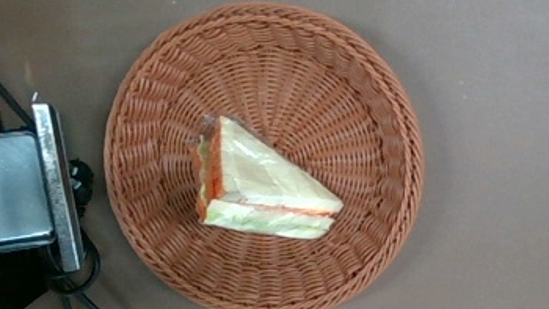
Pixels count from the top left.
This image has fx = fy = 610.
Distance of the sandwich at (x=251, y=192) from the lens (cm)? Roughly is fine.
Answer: About 50 centimetres
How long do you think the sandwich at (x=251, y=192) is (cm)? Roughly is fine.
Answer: About 13 centimetres
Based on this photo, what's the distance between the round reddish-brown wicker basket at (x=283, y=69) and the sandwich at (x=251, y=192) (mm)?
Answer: About 139 millimetres
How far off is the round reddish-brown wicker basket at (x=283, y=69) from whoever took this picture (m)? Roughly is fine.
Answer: About 0.57 metres
